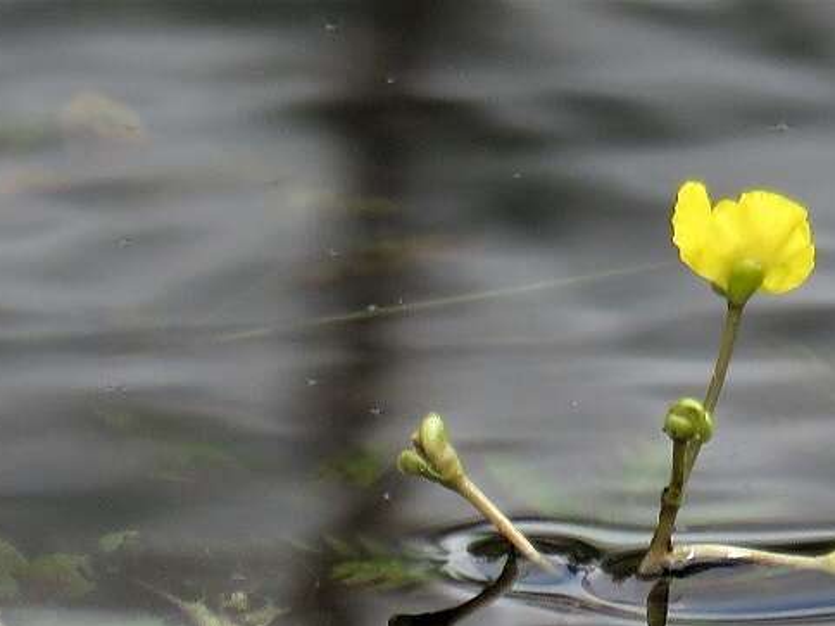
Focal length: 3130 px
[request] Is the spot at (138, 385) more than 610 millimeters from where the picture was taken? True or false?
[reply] False.
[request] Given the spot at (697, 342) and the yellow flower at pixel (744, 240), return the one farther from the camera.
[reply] spot at (697, 342)
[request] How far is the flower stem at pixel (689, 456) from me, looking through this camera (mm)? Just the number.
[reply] 326
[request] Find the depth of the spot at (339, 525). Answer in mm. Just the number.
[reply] 343
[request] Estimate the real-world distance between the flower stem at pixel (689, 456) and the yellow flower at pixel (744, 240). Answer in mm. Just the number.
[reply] 23
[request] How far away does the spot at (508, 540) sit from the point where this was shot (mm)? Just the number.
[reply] 341
